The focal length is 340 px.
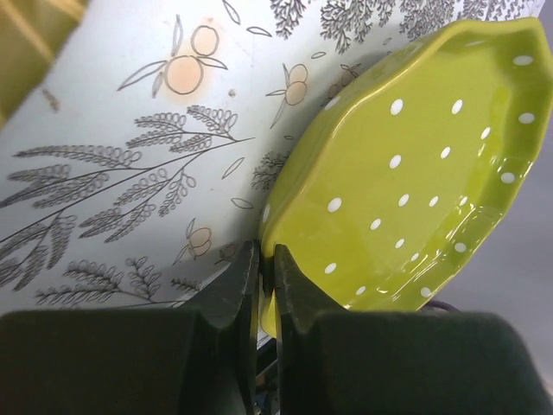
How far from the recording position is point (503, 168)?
0.718 feet

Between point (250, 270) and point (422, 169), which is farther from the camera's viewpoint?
point (422, 169)

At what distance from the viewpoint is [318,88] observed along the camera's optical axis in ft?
0.440

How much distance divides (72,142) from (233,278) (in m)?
0.056

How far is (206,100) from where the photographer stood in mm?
102

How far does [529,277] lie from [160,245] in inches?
19.32

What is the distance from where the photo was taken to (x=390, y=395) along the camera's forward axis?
29 millimetres

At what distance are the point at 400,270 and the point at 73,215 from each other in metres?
0.213

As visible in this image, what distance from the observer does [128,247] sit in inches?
4.30

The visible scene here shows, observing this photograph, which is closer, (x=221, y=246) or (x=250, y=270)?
(x=250, y=270)

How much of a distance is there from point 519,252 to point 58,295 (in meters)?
0.502

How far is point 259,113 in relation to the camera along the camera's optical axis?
0.120m

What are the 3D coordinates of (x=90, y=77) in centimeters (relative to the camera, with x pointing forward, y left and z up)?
(7.8, 4.2, 3.1)

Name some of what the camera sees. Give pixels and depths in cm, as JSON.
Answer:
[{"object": "dotted lime-green plate", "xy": [415, 173], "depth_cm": 18.6}]

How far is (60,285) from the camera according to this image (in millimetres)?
99

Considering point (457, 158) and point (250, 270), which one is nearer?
point (250, 270)

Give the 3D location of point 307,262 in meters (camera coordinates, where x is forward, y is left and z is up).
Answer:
(0.173, -0.019, -0.026)

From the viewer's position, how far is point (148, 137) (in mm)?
95
